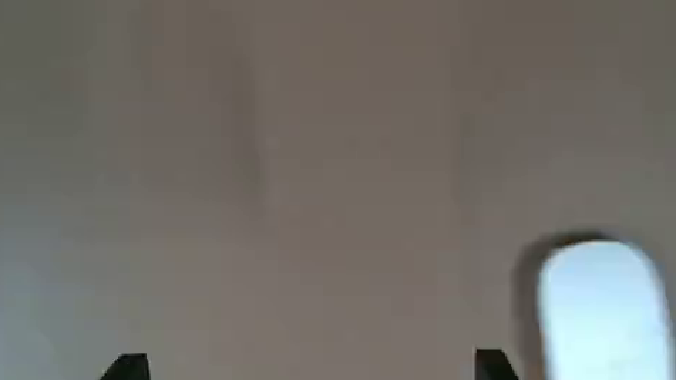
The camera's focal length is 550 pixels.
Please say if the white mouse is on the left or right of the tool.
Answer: right
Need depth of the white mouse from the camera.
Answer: 26.6 centimeters
